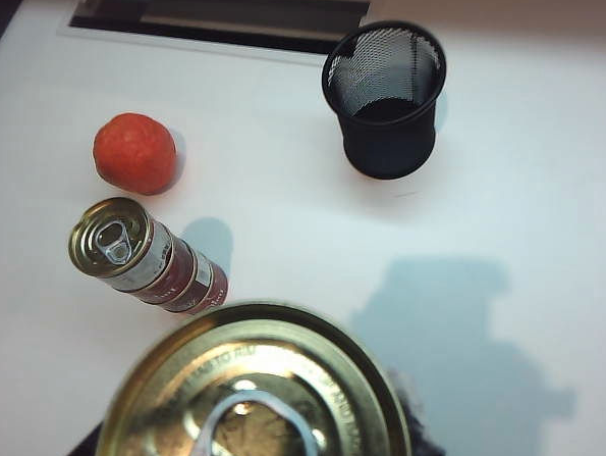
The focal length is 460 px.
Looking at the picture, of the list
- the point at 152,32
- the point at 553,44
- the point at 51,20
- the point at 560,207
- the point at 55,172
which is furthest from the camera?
the point at 51,20

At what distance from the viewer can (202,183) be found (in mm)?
463

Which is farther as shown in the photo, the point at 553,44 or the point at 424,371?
the point at 553,44

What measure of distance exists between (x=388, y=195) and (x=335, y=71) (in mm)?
119

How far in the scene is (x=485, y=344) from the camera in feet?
1.171

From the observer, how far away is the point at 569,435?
0.326 meters

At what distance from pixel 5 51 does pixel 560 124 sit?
25.70 inches

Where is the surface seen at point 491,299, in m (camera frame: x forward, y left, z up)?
(0.366, -0.149, -0.056)

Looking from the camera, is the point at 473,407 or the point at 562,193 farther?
the point at 562,193

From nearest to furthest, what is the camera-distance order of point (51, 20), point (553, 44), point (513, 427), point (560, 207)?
point (513, 427) < point (560, 207) < point (553, 44) < point (51, 20)

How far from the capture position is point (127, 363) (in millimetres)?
417

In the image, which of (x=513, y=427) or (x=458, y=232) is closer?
(x=513, y=427)

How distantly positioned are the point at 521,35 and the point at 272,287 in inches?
13.08

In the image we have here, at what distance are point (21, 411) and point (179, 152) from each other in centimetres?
28.2

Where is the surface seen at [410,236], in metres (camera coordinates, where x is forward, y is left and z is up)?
(0.398, -0.093, -0.007)

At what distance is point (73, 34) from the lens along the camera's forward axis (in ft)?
1.900

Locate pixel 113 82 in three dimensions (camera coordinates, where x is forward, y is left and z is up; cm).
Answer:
(53.6, 21.8, 16.8)

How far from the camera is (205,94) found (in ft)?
1.640

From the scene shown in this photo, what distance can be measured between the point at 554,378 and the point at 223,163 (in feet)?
1.116

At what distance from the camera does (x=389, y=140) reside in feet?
1.179

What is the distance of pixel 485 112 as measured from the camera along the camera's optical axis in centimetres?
41.9

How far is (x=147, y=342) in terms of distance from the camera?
1.379ft

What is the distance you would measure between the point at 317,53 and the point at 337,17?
0.048 m
